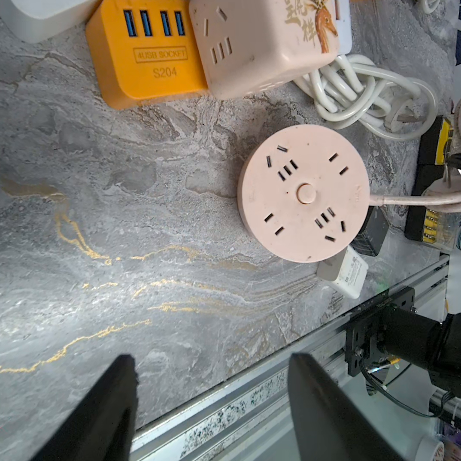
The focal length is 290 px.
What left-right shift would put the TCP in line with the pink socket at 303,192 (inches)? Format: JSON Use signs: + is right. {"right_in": 2.8}
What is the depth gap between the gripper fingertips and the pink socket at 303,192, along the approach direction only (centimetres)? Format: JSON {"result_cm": 15.3}
